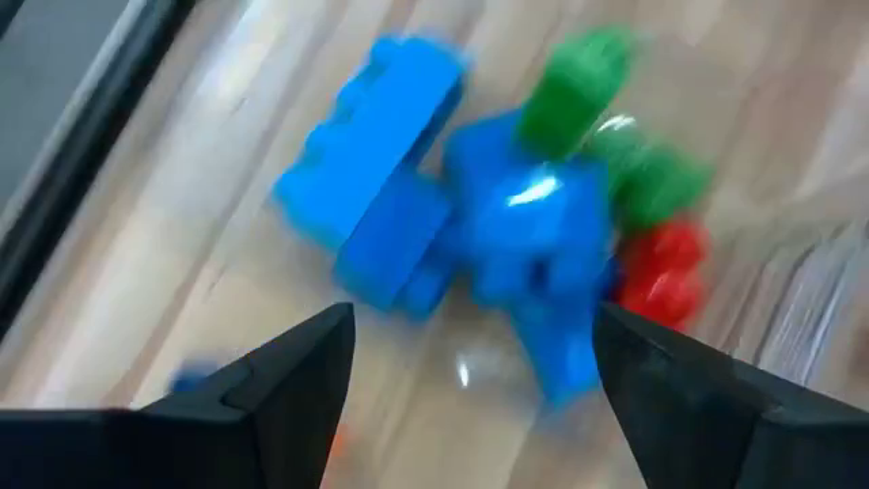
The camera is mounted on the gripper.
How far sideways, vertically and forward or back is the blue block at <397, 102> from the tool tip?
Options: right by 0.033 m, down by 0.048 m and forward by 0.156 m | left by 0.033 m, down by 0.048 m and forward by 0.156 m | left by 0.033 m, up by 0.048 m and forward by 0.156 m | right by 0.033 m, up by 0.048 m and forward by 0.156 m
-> left by 0.033 m, up by 0.048 m and forward by 0.156 m
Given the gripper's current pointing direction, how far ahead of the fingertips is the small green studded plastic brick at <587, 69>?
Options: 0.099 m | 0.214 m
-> 0.099 m
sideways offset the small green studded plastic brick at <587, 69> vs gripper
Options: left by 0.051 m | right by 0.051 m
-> right by 0.051 m
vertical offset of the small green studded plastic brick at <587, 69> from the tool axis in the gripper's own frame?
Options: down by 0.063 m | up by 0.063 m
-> up by 0.063 m
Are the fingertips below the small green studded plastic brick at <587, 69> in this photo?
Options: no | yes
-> yes
